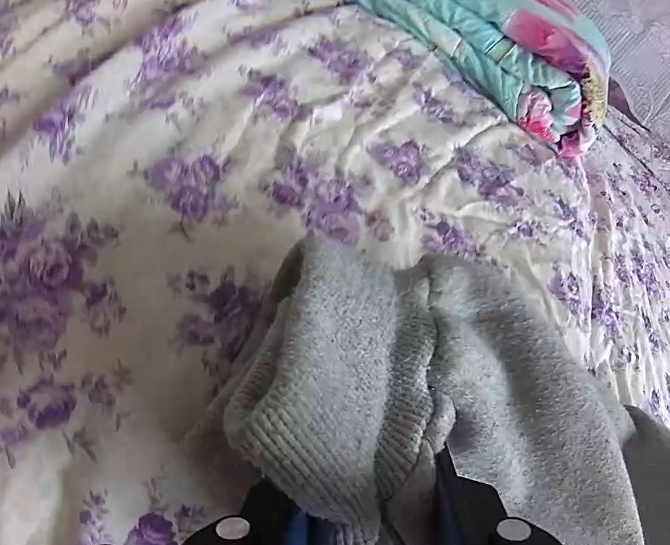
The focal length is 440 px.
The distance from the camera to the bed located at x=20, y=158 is 15.3 centimetres.
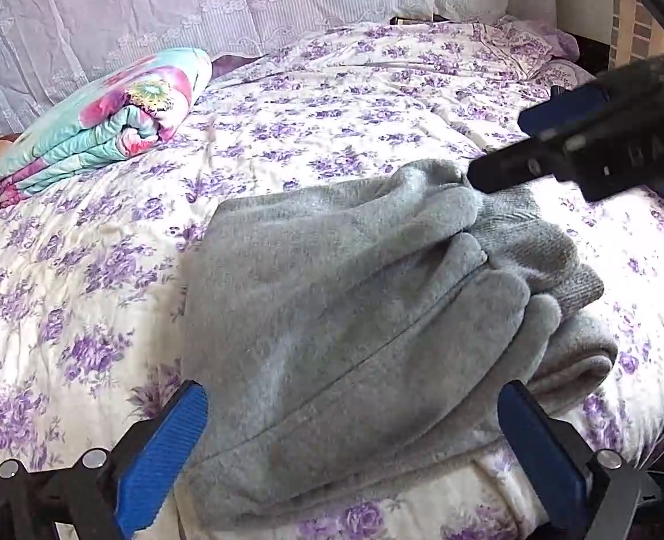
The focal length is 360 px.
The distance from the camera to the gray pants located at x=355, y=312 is 15.8 centimetres.
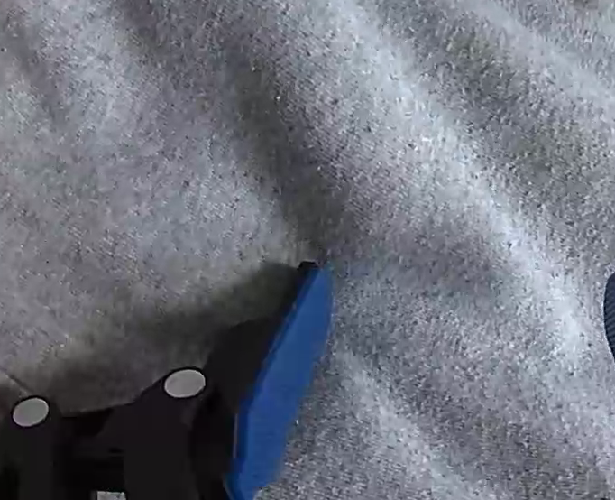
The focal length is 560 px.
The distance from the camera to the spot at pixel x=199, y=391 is 8.4 centimetres.
